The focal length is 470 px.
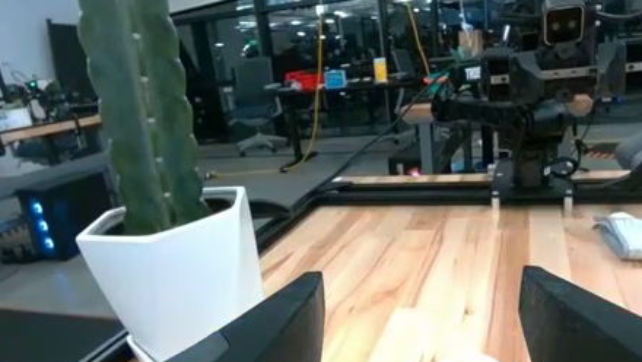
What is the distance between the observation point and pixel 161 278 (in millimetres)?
381

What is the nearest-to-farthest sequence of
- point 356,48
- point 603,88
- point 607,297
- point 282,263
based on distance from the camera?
point 607,297, point 603,88, point 282,263, point 356,48

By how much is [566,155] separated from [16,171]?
3572 mm

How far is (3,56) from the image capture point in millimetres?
3699

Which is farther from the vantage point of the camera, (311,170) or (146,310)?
(311,170)

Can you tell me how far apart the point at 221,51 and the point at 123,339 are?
15.658 feet

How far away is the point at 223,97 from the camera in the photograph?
16.705 ft

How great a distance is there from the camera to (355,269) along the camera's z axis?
58.0cm

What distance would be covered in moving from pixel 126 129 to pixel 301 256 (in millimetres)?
312

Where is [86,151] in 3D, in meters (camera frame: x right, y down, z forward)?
(-1.645, -0.205, 3.559)

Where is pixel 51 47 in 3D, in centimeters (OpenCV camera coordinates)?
(-188.5, -93.6, 360.7)

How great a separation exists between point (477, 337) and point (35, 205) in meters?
3.22

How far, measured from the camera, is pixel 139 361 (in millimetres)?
454

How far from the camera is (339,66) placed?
4.43 m

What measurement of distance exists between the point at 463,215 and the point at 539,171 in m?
0.14

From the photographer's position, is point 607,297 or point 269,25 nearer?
point 607,297

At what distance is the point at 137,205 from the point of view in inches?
16.24

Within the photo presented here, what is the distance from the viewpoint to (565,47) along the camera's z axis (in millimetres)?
531

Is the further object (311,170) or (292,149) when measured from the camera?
(292,149)

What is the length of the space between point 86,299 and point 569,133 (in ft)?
8.05

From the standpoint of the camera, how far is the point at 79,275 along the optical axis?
2826 mm

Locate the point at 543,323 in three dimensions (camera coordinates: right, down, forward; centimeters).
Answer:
(4.3, 2.8, 8.6)

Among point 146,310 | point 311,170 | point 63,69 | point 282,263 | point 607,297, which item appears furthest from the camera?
point 311,170
